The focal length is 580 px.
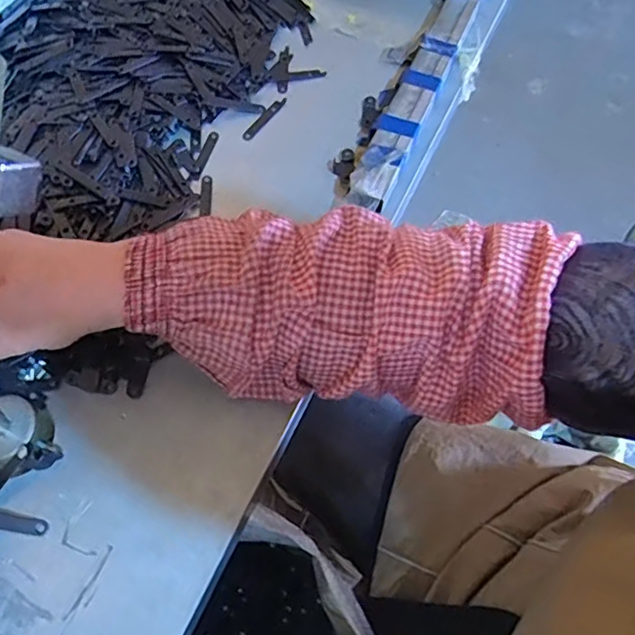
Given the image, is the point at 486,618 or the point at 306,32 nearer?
the point at 486,618

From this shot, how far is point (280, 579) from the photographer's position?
26.94 inches

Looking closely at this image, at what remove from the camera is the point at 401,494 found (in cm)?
54.6

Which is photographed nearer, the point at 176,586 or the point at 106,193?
the point at 176,586

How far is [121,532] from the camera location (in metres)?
0.330

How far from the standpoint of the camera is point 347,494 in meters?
0.565

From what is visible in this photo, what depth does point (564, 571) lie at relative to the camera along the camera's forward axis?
0.295 metres

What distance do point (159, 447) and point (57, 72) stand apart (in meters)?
0.331

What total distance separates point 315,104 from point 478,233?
0.216 metres

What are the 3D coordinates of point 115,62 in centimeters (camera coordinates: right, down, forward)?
(-17.2, -21.6, 47.3)

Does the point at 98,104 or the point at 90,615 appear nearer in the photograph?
the point at 90,615

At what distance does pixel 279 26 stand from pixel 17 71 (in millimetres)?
235

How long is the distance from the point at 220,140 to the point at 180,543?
30.3 centimetres

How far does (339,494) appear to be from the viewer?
0.572 meters

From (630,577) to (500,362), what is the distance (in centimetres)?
11.7

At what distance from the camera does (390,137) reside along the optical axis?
1.462 feet

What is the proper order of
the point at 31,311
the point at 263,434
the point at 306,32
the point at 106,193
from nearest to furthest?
1. the point at 31,311
2. the point at 263,434
3. the point at 106,193
4. the point at 306,32

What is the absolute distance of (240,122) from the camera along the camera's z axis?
0.469 meters

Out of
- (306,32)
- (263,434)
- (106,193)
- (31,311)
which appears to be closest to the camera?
(31,311)

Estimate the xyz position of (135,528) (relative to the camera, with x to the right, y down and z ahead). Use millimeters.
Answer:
(-106, 122, 332)

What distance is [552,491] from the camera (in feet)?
1.680

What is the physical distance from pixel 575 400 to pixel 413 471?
10.24 inches

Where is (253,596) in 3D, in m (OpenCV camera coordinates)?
(-0.076, 0.324, 0.676)
